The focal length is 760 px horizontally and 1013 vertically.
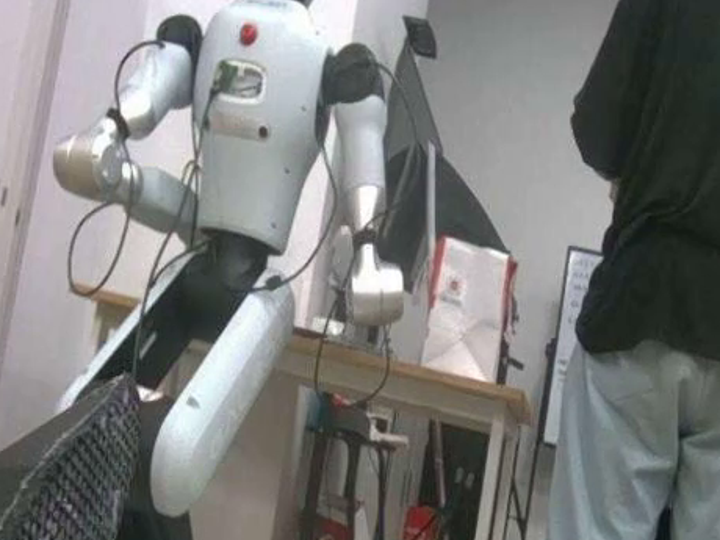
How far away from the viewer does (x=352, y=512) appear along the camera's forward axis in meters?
2.801

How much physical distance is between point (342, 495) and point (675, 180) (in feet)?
6.630

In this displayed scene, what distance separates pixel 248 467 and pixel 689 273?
183.5cm

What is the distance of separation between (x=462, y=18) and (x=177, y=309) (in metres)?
3.538

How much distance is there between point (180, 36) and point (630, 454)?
1.089 metres

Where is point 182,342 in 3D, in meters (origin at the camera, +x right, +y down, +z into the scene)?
(-0.352, 0.109, 1.523)

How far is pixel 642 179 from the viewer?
131.6 cm

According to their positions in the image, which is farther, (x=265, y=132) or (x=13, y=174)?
(x=13, y=174)

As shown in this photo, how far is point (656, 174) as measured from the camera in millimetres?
1296

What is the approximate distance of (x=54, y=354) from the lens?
2813 millimetres

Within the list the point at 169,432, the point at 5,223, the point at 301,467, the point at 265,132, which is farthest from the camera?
the point at 301,467

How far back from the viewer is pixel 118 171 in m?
1.453

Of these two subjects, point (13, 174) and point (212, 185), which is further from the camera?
point (13, 174)

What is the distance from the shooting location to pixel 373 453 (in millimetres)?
3242

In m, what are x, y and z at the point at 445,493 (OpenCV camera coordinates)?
(0.482, 0.956, 4.250)

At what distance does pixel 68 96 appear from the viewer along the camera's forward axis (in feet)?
8.965

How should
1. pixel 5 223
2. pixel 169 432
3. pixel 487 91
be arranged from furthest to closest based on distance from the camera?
1. pixel 487 91
2. pixel 5 223
3. pixel 169 432

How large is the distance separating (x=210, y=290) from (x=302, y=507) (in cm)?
150.4

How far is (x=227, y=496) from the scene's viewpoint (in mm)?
2727

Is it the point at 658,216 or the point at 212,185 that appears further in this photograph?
the point at 212,185

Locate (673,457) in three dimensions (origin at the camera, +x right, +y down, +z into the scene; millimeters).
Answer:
(554, 248, 1304)

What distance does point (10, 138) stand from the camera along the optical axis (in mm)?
2390
